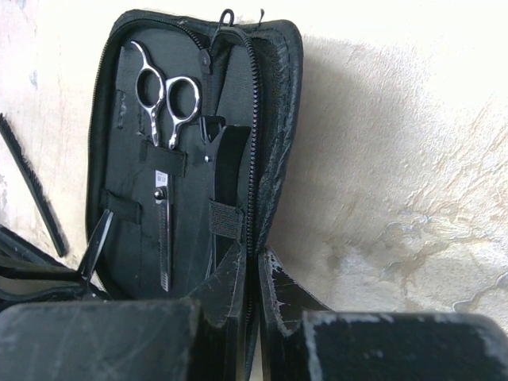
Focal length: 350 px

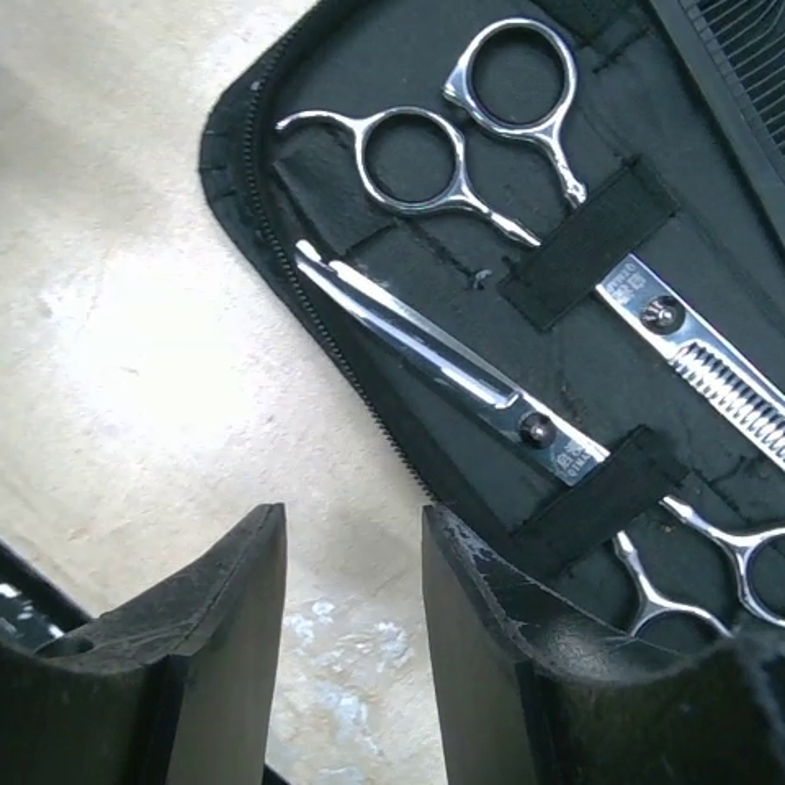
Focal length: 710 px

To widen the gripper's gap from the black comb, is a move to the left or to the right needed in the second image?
Left
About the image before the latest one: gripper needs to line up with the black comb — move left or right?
Left
